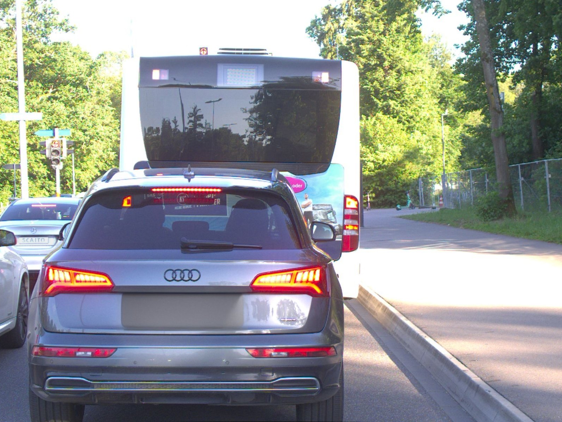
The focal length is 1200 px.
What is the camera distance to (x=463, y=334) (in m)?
11.2

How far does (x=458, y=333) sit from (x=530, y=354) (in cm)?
151

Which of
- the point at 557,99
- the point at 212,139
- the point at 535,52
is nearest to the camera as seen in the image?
the point at 212,139

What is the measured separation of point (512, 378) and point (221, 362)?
2.94 meters

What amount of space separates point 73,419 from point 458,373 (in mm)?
3449

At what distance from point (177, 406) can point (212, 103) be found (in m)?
6.10

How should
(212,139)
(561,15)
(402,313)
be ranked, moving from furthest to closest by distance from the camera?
(561,15) > (402,313) > (212,139)

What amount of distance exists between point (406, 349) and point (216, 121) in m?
3.00

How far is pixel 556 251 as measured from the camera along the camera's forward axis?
23310mm

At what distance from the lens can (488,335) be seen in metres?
11.2

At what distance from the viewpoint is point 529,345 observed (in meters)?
10.2

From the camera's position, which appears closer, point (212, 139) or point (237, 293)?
point (237, 293)

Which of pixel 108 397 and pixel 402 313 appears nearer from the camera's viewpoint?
pixel 108 397

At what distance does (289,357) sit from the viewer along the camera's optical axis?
655 centimetres

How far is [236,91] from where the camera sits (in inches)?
486

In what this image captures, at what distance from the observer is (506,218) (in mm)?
38920

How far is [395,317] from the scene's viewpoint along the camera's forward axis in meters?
13.5

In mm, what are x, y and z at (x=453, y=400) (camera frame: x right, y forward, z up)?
(1279, 8945, -1394)

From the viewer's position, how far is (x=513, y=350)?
10080 mm

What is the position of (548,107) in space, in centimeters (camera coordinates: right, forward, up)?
(1155, 5215, 444)

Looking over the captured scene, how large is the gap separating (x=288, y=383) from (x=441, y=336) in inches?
188

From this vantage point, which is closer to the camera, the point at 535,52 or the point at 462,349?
the point at 462,349

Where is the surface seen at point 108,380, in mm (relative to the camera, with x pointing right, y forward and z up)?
(-938, 6514, -913)
